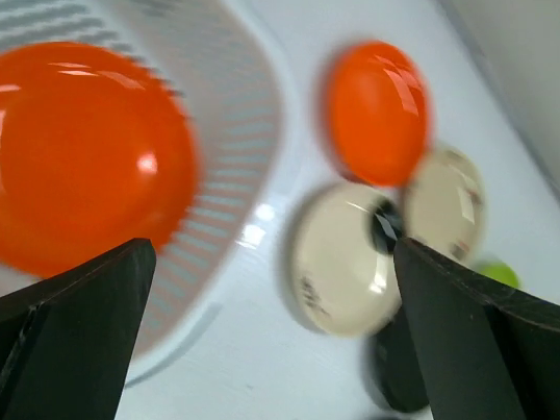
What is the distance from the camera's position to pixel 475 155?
53.6 centimetres

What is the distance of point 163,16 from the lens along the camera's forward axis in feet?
0.875

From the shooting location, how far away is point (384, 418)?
454 mm

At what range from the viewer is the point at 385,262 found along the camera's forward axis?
1.462 ft

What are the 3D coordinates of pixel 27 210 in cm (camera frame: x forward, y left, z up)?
(25.9, 16.0, 0.0)

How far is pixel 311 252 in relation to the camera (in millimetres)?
390

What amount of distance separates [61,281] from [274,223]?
0.885 feet

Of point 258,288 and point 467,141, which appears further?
point 467,141

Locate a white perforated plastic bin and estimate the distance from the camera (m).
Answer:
(233, 102), 0.290 m

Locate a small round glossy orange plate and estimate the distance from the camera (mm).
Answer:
(67, 154), 270 mm

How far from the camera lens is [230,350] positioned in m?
0.349

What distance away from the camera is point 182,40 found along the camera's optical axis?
276mm

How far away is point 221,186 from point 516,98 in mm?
501

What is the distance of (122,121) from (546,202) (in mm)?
660

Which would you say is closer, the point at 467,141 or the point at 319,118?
the point at 319,118

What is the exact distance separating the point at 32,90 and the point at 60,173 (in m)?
0.054

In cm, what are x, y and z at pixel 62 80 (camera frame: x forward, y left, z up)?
(26.5, 14.2, 8.4)

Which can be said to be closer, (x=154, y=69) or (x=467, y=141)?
(x=154, y=69)

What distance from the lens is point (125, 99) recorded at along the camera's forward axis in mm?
288
